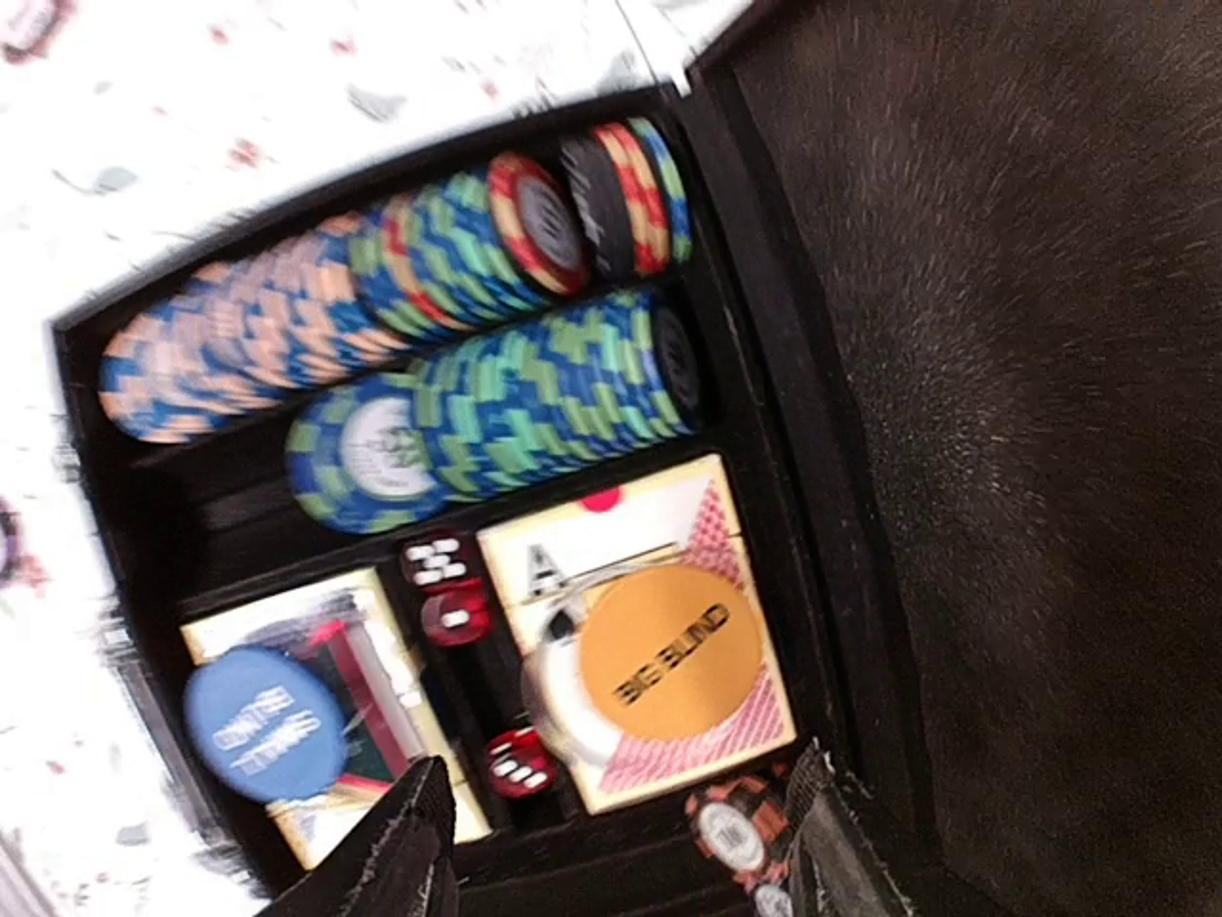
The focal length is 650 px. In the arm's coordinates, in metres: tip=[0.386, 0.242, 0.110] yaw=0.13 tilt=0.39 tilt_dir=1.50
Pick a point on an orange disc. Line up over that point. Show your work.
Orange disc: pixel (669, 650)
Spot straight below the gripper: (600, 650)
Offset right in the picture: about 0.017 m
Offset up in the picture: about -0.001 m
Picture right, in the arm's axes = (cos(yaw), sin(yaw)) = (cos(0.13), sin(0.13)) = (0.992, 0.130)
Picture up, in the arm's axes = (-sin(yaw), cos(yaw)) = (-0.130, 0.992)
Move = offset right * picture right + offset up * picture up = 0.017 * (0.992, 0.130) + (-0.001) * (-0.130, 0.992) = (0.017, 0.001) m
New position = tip + move = (0.386, 0.242) + (0.017, 0.001) = (0.403, 0.243) m
Length of the move = sqrt(0.017^2 + 0.001^2) = 0.017 m
Already lined up (within 0.02 m)? 0.017 < 0.02, so yes
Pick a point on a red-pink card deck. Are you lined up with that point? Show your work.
Red-pink card deck: pixel (722, 520)
Spot straight below the gripper: (600, 650)
Offset right in the picture: about 0.033 m
Offset up in the picture: about 0.030 m
Picture right, in the arm's axes = (cos(yaw), sin(yaw)) = (cos(0.13), sin(0.13)) = (0.992, 0.130)
Picture up, in the arm's axes = (-sin(yaw), cos(yaw)) = (-0.130, 0.992)
Move = offset right * picture right + offset up * picture up = 0.033 * (0.992, 0.130) + 0.030 * (-0.130, 0.992) = (0.029, 0.034) m
New position = tip + move = (0.386, 0.242) + (0.029, 0.034) = (0.415, 0.276) m
Length of the move = sqrt(0.029^2 + 0.034^2) = 0.045 m
Lined up (within 0.02 m)? 0.045 >= 0.02, so no
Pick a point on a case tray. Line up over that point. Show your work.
Case tray: pixel (621, 841)
Spot straight below the gripper: (600, 650)
Offset right in the picture: about 0.006 m
Offset up in the picture: about -0.085 m
Picture right, in the arm's axes = (cos(yaw), sin(yaw)) = (cos(0.13), sin(0.13)) = (0.992, 0.130)
Picture up, in the arm's axes = (-sin(yaw), cos(yaw)) = (-0.130, 0.992)
Move = offset right * picture right + offset up * picture up = 0.006 * (0.992, 0.130) + (-0.085) * (-0.130, 0.992) = (0.017, -0.084) m
New position = tip + move = (0.386, 0.242) + (0.017, -0.084) = (0.403, 0.158) m
Length of the move = sqrt(0.017^2 + (-0.084)^2) = 0.086 m
Already lined up (within 0.02 m)? 0.086 >= 0.02, so no
